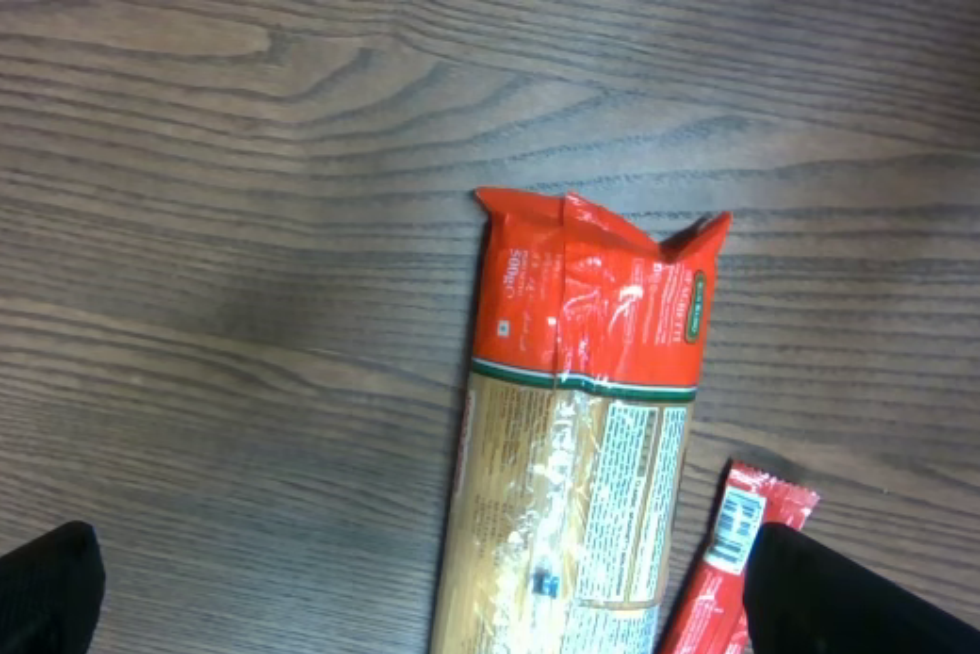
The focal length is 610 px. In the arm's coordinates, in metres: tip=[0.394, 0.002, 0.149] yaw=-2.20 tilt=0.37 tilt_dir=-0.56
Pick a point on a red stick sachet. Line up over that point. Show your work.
Red stick sachet: at (703, 647)
Going straight down, the gripper lands at: (423, 391)
Error right in the picture ≈ 0.116 m
Error up in the picture ≈ -0.103 m
Picture right, in the arm's axes = (cos(yaw), sin(yaw)) = (cos(-2.20), sin(-2.20)) = (-0.589, -0.808)
Picture up, in the arm's axes = (-sin(yaw), cos(yaw)) = (0.808, -0.589)
Move = error right * picture right + error up * picture up = 0.116 * (-0.589, -0.808) + (-0.103) * (0.808, -0.589) = (-0.152, -0.033) m
New position = tip + move = (0.394, 0.002) + (-0.152, -0.033) = (0.242, -0.031) m
Length of the move = sqrt((-0.152)^2 + (-0.033)^2) = 0.156 m
Lined up before the move (within 0.02 m)? 0.156 >= 0.02, so no
